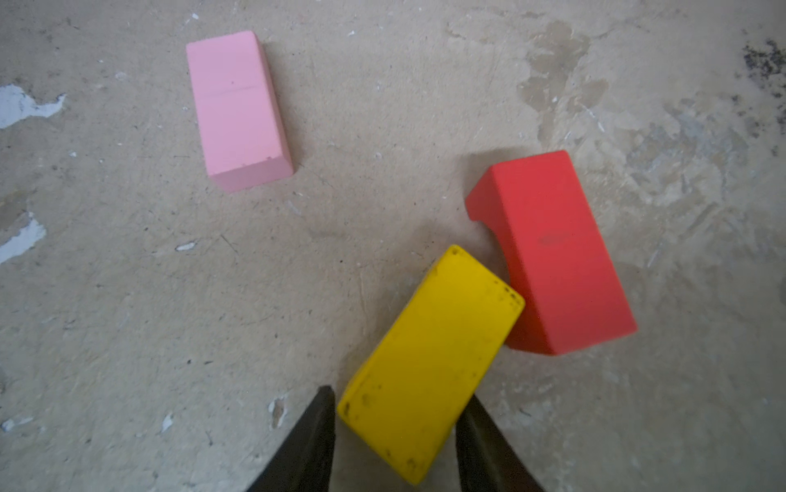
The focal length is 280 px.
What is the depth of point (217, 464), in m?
0.10
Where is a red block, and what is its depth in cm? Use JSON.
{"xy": [528, 199], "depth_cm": 9.2}
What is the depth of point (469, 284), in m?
0.09
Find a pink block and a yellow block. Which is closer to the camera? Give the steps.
Pink block: at (241, 130), depth ≈ 10.9 cm
Yellow block: at (407, 393), depth ≈ 7.8 cm
Compare the depths: 7.8 < 10.9
Answer: yellow block
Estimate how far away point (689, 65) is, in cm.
15.0
